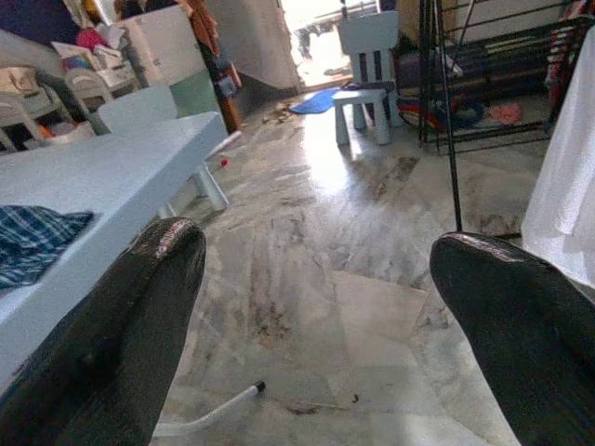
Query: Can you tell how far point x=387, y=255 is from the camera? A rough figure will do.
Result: It's about 53 inches away.
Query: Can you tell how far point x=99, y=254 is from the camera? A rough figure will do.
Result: It's about 17 inches away.
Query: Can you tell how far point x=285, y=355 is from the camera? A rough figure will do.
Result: It's about 43 inches away.
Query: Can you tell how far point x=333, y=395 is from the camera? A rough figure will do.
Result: It's about 38 inches away.
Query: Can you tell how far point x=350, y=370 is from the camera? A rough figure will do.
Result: It's about 40 inches away.
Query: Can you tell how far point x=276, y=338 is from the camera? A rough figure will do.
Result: It's about 45 inches away.
